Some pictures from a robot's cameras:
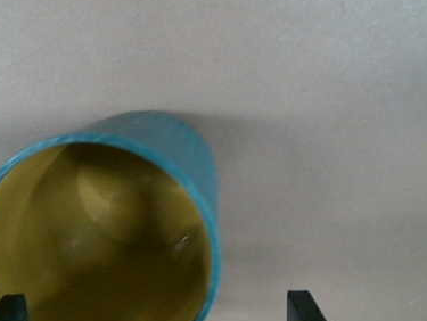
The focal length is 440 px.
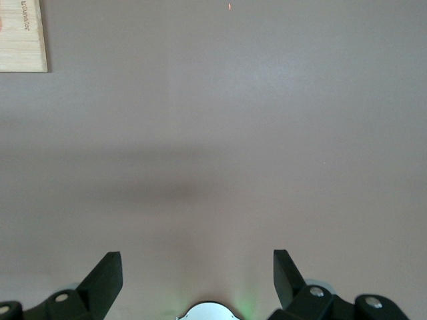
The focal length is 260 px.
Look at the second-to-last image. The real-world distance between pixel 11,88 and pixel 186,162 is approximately 11.8 cm.
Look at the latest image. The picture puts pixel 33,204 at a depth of 65.9 cm.
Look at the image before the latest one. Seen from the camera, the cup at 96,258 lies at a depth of 20.9 cm.
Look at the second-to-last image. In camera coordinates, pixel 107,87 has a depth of 21.8 cm.
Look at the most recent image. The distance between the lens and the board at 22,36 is 57.0 cm.
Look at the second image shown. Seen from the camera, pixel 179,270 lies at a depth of 69.1 cm.
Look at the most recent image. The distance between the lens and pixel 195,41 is 56.5 cm.
